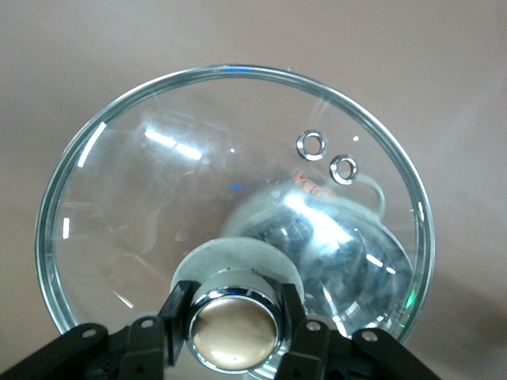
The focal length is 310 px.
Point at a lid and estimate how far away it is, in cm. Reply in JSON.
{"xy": [321, 198], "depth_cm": 20.4}
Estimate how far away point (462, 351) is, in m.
0.493
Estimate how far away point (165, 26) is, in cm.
41.3
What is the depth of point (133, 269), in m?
0.219
